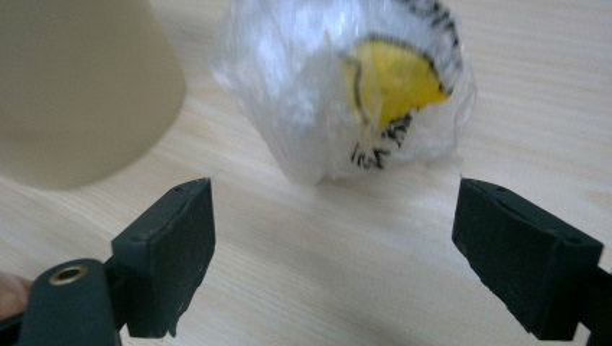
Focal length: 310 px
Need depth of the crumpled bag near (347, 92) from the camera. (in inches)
About 4.6 inches from the camera.

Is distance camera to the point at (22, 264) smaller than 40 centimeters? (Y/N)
Y

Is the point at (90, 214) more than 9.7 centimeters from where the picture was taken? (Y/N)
Y

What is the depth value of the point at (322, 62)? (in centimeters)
11.4 centimeters from the camera.

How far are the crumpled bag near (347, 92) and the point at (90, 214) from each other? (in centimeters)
About 16.3 centimeters.

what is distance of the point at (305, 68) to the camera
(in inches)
About 4.6 inches.

